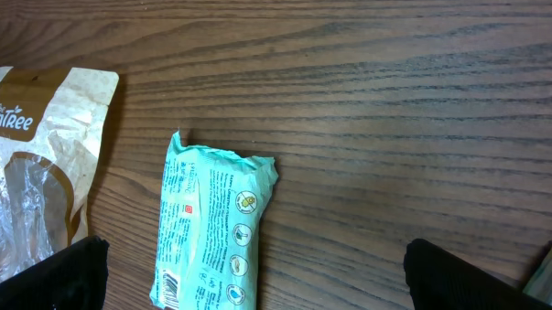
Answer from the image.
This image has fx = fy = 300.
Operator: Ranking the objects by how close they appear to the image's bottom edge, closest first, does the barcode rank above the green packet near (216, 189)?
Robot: Yes.
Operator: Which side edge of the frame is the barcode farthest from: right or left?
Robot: Right.
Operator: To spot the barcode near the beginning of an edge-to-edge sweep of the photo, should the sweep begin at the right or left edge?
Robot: Left.
